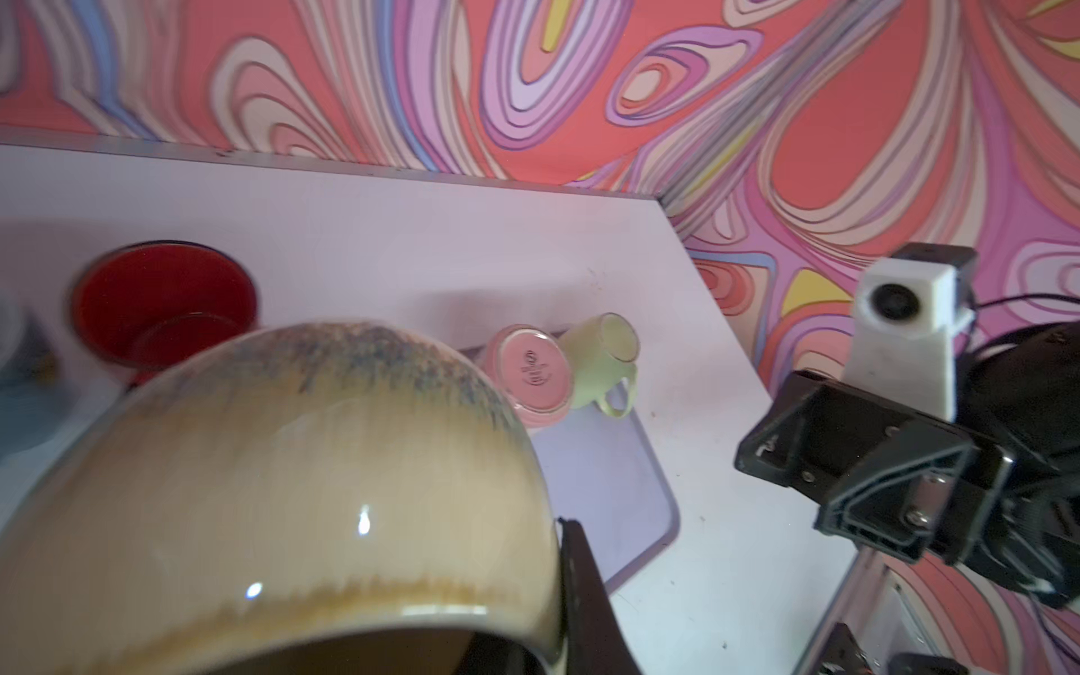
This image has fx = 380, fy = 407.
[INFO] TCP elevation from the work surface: 27.5 centimetres
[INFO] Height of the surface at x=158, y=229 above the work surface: 0.0 centimetres
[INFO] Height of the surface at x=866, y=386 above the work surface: 28.2 centimetres
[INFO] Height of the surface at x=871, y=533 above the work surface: 26.7 centimetres
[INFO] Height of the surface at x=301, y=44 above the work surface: 10.4 centimetres
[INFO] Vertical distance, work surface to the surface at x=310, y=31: 11.7 centimetres
